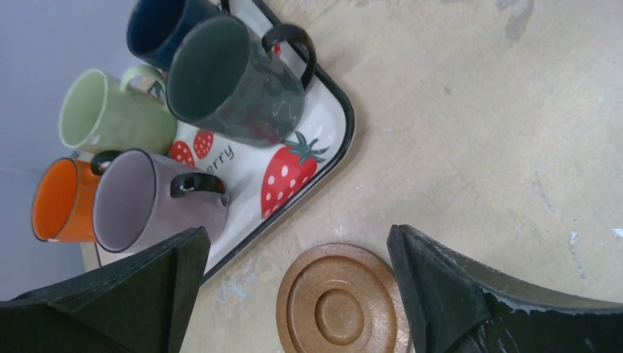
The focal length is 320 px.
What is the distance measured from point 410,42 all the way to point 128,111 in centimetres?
28.4

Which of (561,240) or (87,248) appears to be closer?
(561,240)

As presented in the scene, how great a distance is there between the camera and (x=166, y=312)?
10.7 centimetres

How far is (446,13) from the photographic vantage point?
251 millimetres

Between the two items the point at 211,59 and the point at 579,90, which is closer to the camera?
the point at 579,90

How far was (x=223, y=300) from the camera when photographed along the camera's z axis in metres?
0.30

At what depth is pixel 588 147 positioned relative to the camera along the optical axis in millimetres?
192

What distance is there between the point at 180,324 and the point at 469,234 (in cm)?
18.3

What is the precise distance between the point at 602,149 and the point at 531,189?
1.71 inches

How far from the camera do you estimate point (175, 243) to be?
0.12 metres

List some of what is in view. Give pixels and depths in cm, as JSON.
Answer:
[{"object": "dark ringed coaster", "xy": [340, 305], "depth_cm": 24.2}]

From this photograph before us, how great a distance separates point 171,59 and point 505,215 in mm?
303

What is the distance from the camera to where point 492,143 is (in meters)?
0.22

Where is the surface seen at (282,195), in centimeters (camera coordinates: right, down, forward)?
(-3.0, 1.5, 28.6)

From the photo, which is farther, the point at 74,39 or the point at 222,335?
the point at 74,39

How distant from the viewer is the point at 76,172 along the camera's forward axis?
1.064ft

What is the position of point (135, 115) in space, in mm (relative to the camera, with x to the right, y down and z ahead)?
(-192, -69, 333)

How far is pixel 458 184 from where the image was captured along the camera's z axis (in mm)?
223
